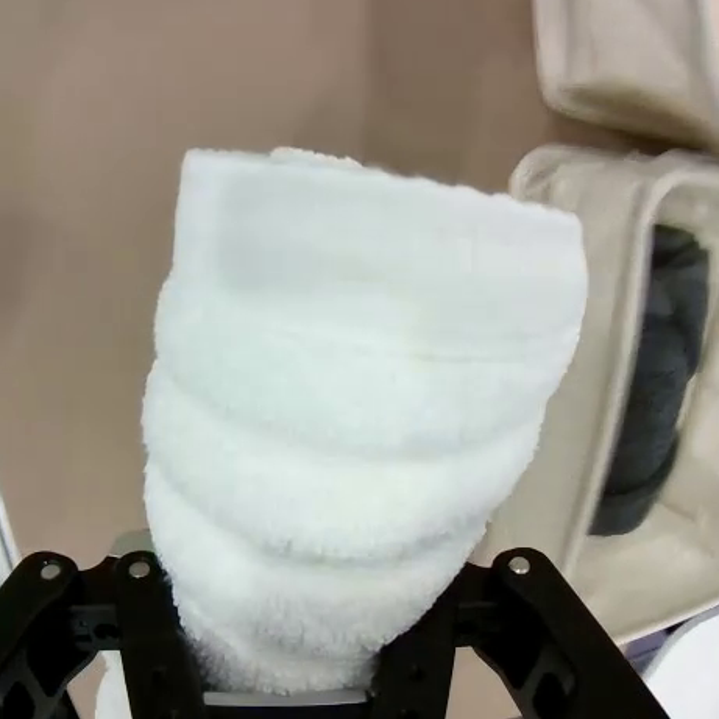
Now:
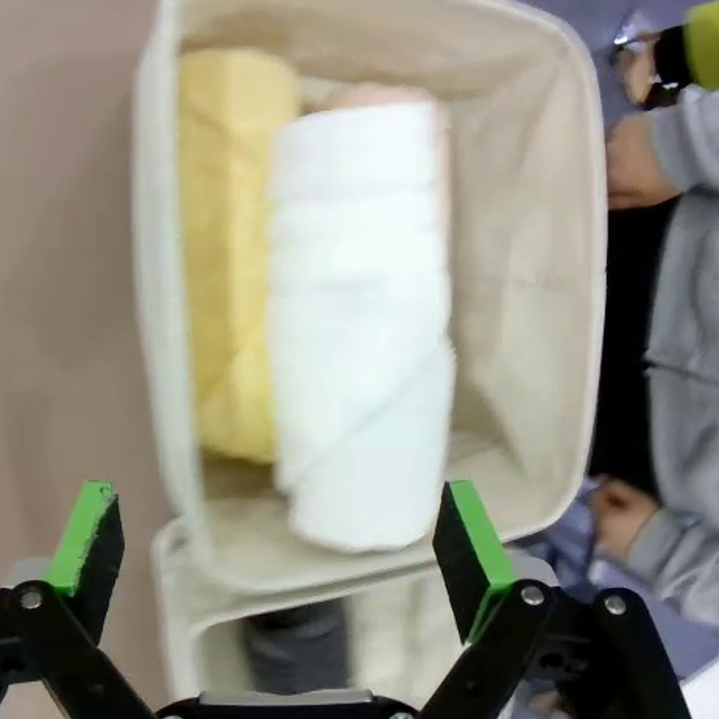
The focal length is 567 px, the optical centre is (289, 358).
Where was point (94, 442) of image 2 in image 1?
[459, 36]
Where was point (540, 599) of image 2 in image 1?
on the gripper
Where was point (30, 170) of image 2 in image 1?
out of view
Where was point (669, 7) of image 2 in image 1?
out of view
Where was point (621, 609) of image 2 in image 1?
on the gripper
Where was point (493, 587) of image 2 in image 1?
on the gripper
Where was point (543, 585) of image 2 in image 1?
on the gripper
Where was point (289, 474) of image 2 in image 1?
out of view
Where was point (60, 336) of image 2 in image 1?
out of view
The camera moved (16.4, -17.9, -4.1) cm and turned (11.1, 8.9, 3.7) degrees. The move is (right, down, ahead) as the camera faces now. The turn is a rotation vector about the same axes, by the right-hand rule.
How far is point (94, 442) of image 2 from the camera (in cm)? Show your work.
Same point in image 1: (459, 36)
Lens distortion: too large to triangulate
Depth by eye ≈ 34.6 cm
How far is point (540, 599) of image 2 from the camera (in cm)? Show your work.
Same point in image 1: it moves with the camera, so can't triangulate
Depth by eye ≈ 9.0 cm
